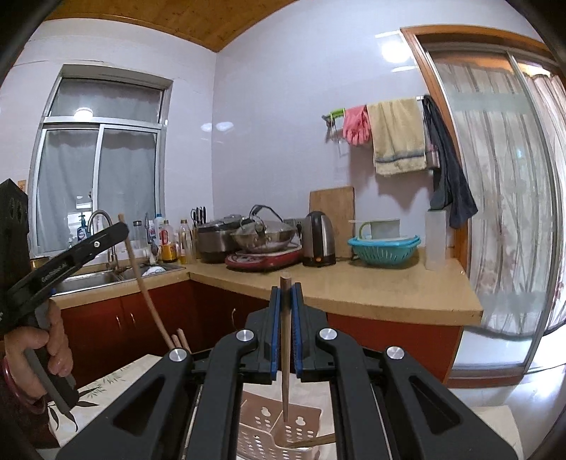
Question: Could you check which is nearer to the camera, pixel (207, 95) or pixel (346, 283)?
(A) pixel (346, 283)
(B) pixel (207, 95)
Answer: (A) pixel (346, 283)

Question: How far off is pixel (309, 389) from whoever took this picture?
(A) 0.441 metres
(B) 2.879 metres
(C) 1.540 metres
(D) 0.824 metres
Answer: (A) 0.441 metres

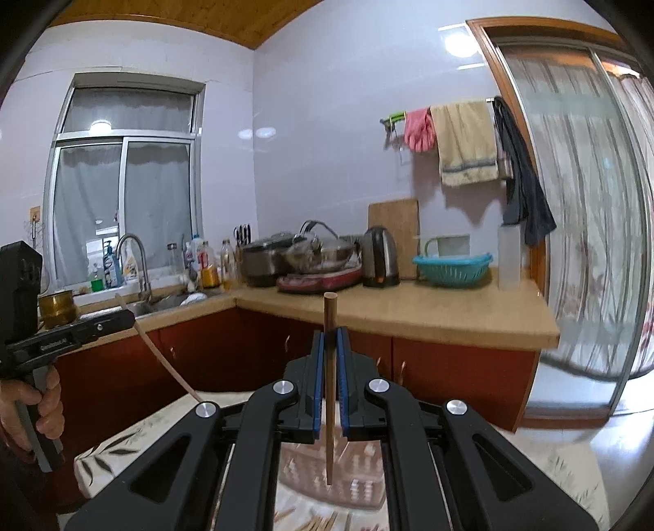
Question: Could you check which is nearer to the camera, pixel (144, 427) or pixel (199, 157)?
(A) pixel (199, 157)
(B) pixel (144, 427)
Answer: (B) pixel (144, 427)

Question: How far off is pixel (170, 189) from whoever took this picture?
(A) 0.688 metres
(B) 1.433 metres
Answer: (B) 1.433 metres

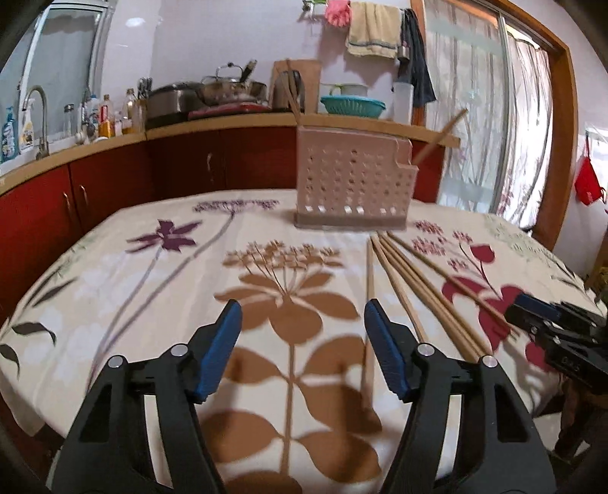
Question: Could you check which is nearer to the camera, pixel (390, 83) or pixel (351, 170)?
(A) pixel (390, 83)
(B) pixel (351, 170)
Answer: (B) pixel (351, 170)

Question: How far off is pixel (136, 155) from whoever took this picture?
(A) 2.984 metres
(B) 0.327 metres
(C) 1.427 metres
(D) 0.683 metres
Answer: (D) 0.683 metres

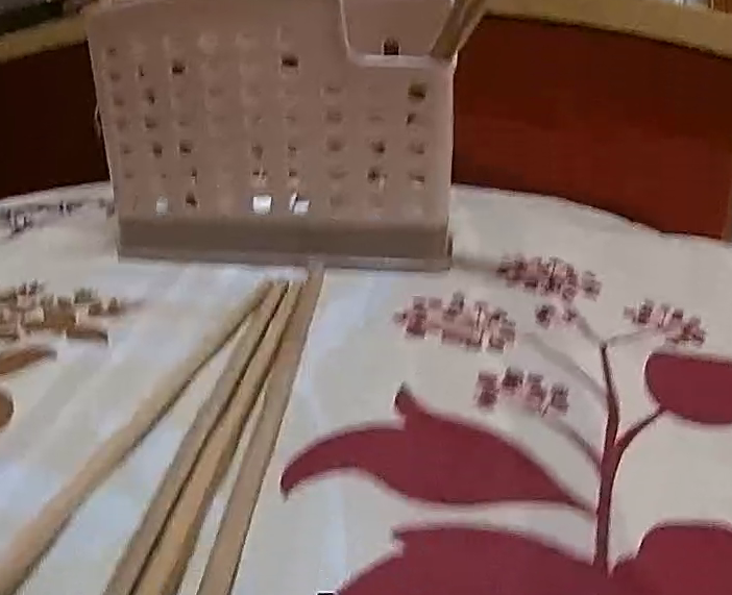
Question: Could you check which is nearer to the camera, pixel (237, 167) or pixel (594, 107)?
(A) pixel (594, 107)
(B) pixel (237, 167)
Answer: (B) pixel (237, 167)

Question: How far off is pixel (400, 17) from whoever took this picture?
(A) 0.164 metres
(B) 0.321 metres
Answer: (B) 0.321 metres

